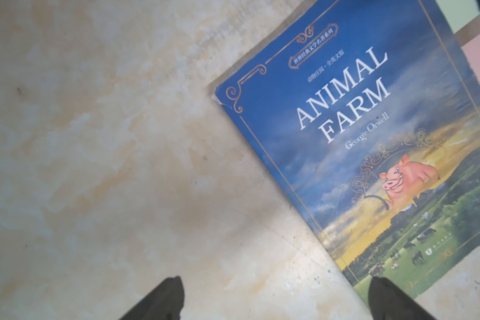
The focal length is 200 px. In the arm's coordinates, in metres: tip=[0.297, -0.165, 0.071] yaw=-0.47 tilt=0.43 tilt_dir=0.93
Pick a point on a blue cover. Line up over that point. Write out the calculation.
Blue cover: pixel (357, 106)
Where the gripper would land: (259, 228)
Offset right in the picture ≈ 0.070 m
Offset up in the picture ≈ 0.083 m
Picture right, in the arm's axes = (cos(yaw), sin(yaw)) = (cos(-0.47), sin(-0.47)) = (0.892, -0.453)
Picture up, in the arm's axes = (-sin(yaw), cos(yaw)) = (0.453, 0.892)
Move = offset right × picture right + offset up × picture up = 0.070 × (0.892, -0.453) + 0.083 × (0.453, 0.892) = (0.100, 0.042) m
Target = tip + move = (0.297, -0.165) + (0.100, 0.042) = (0.397, -0.123) m
Distance to move = √(0.100² + 0.042²) = 0.108 m
Lined up before moving (within 0.02 m)? 0.108 ≥ 0.02, so no
